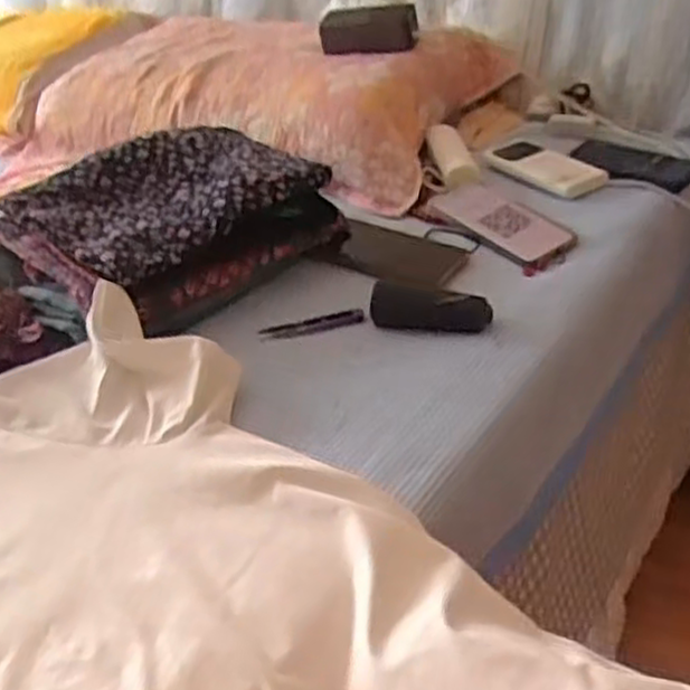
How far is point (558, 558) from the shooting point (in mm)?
797

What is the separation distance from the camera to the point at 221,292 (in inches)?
32.28

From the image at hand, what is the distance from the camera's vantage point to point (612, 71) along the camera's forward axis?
1169mm

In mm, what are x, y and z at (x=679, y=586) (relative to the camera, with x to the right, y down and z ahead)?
(453, 328, 1166)

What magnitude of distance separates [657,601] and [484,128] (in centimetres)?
68.1

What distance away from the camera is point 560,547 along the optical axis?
80.2 cm

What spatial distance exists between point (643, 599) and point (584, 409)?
1.543ft

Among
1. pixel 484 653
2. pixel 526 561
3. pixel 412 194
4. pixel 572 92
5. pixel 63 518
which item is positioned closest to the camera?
pixel 484 653

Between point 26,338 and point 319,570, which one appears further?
point 26,338

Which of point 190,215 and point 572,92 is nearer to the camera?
point 190,215

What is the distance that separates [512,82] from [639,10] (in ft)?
0.590

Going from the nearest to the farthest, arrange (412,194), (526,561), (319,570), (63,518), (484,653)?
1. (484,653)
2. (319,570)
3. (63,518)
4. (526,561)
5. (412,194)

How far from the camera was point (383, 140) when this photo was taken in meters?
1.027

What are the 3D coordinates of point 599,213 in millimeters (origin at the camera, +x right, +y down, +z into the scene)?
(282, -147, 948)

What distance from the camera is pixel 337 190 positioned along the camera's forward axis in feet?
3.393

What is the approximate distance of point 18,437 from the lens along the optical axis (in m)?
0.672

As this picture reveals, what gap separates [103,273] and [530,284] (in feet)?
1.366

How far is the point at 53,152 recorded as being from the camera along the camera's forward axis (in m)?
1.275

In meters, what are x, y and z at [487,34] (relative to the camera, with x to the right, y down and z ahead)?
(0.202, -0.445, 1.210)

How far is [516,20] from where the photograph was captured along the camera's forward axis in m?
1.189

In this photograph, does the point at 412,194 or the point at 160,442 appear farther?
the point at 412,194

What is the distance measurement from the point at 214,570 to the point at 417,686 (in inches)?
6.05

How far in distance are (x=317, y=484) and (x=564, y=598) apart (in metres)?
0.329
